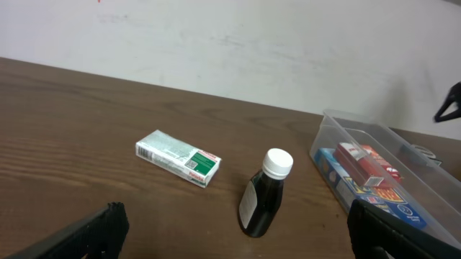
How do I get the white cap at (277, 162) to the location of the bottle at (261, 198)? Answer in camera directions: left/right, up/down, forward/back. (in cm) Positive means left and down and forward.
(+1.4, +4.3, +1.8)
To back off from the container at (428, 187), should the gripper slide right or left?
left
Given the white cap at (277, 162), is the box at (184, 160) left or right of it in the image?
left
The container at (428, 187) is fixed. To meet it, should the white cap at (277, 162) go farther from the camera or closer to the camera? Reply with one of those two words.
farther
